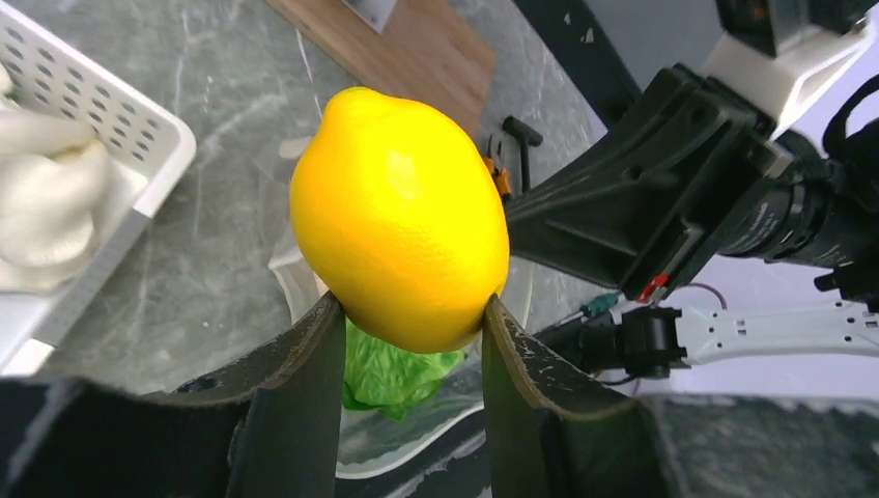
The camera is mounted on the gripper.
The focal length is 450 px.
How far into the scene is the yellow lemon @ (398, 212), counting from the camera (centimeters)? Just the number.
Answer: 11.3
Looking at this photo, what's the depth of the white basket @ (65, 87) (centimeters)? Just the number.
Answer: 26.9
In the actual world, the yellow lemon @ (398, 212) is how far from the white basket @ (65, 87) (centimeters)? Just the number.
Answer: 28.2
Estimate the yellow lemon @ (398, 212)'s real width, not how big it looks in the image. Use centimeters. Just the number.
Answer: 6.7
